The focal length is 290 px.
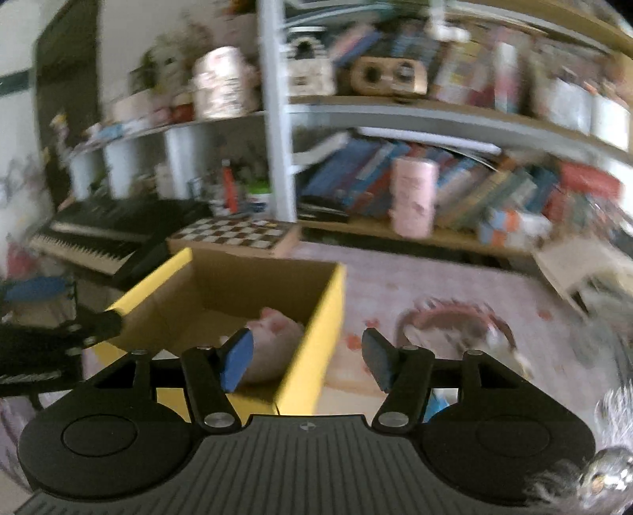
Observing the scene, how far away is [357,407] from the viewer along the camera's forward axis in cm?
30.1

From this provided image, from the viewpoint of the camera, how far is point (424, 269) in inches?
21.87

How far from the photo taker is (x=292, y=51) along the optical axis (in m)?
0.528

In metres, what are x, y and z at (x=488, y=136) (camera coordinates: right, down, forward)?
(0.453, -0.313, 0.584)

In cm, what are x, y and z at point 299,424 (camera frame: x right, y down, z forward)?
(-0.1, 3.4, 5.5)

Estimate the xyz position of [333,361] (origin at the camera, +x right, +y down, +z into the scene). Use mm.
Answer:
(35, 128, 367)

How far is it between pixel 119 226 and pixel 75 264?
19.4 centimetres

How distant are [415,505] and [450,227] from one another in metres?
0.684

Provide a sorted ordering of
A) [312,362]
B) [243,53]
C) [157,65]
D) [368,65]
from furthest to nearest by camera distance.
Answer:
[157,65] > [243,53] > [368,65] > [312,362]

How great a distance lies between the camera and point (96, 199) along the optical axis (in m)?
1.041

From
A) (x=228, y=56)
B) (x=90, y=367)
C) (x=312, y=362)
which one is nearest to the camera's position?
(x=312, y=362)

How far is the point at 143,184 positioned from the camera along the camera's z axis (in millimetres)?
1011

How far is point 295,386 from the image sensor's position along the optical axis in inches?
8.66

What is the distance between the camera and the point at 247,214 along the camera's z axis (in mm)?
809

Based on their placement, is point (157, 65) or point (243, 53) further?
point (157, 65)

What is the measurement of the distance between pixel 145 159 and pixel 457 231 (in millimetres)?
1209

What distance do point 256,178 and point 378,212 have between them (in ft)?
1.268

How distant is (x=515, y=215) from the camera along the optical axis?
19.79 inches

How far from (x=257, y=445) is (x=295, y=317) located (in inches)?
14.24

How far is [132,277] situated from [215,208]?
364 mm

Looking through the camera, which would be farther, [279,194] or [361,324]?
[279,194]

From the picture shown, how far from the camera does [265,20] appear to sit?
469mm
